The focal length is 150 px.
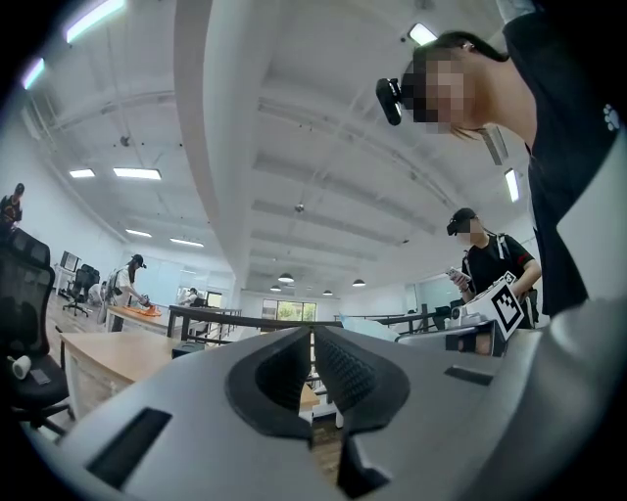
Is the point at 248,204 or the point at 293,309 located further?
the point at 293,309

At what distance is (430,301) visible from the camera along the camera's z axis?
5096 millimetres

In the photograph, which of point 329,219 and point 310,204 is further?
point 329,219

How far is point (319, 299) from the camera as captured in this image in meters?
6.695

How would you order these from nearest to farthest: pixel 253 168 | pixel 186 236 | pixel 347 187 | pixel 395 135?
pixel 395 135 < pixel 253 168 < pixel 347 187 < pixel 186 236

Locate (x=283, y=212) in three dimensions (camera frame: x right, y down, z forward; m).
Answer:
(-0.804, -1.099, 3.947)

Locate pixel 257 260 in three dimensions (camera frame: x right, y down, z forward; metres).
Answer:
(-2.441, 0.356, 6.252)

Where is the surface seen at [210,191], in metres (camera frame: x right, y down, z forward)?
(-1.078, -0.647, 1.308)

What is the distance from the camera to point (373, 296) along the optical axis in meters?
6.133

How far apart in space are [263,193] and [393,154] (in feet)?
9.559

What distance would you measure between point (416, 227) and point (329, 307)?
490.1 cm

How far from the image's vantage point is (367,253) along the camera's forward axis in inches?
248.70

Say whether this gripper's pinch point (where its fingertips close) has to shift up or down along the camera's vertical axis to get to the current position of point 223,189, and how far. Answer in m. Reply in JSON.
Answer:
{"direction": "up", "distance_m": 0.830}

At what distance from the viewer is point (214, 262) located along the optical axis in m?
5.337

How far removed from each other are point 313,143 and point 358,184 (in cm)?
133.0

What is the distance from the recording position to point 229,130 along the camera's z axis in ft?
3.706

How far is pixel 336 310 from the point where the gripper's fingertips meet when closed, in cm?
712.4

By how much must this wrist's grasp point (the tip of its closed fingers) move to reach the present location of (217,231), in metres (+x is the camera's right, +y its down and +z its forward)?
(-1.510, -0.388, 1.965)

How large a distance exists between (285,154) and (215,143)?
1729mm

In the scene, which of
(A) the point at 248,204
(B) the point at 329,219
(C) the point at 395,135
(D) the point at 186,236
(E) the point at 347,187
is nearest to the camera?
(C) the point at 395,135

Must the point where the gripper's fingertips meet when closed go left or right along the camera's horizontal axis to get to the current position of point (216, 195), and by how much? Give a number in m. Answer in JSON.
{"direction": "left", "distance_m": 1.054}

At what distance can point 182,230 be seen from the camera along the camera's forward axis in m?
4.698

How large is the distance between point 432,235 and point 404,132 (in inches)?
168.13

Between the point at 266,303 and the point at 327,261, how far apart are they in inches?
128.54

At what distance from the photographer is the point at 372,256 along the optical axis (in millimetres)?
6435

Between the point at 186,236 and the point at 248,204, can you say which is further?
the point at 186,236

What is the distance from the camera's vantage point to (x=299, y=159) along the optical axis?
2532 mm
